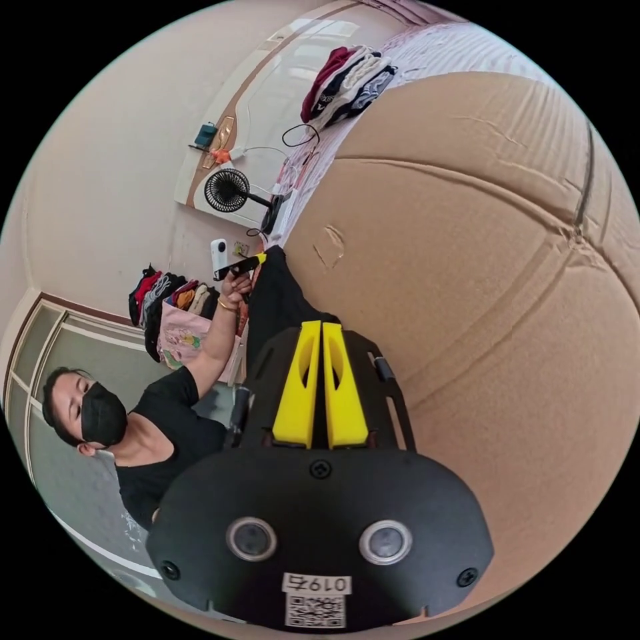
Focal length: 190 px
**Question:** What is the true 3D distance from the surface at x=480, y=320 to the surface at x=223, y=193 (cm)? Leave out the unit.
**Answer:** 103.5

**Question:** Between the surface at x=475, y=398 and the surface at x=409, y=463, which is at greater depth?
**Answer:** surface at x=475, y=398

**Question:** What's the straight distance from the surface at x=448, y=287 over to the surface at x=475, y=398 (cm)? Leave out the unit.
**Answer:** 9.2

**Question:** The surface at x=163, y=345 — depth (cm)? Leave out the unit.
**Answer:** 132.5

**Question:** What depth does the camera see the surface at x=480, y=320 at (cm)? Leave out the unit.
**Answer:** 11.1

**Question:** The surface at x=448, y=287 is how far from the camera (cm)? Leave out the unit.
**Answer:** 13.8

